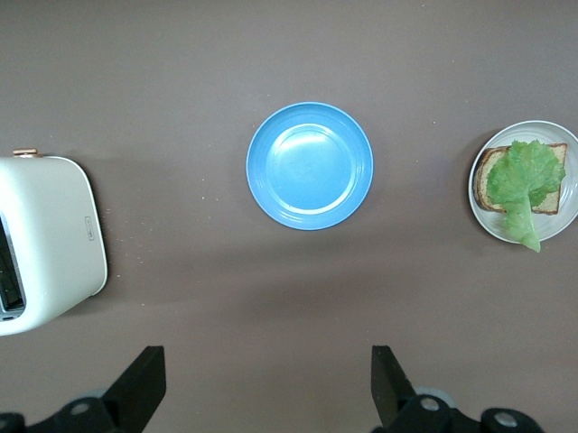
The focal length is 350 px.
Where the green lettuce leaf is the reference, is the toaster right or left of it in the photo?
1) right
2) left
Answer: 2
In this image, would the toaster be right or left of the blue plate at (310, 158)?
1) right
2) left
Answer: 2
Is the width of the blue plate at (310, 158) larger than 360 mm?
1) Yes
2) No
Answer: 2
The toaster stays where it is. Does the green lettuce leaf need to move up or down in the image to get there?
1) down
2) up
Answer: 1
When the toaster is moved to the blue plate at (310, 158), is the motion up or down in the image?
1) up
2) down
Answer: 1
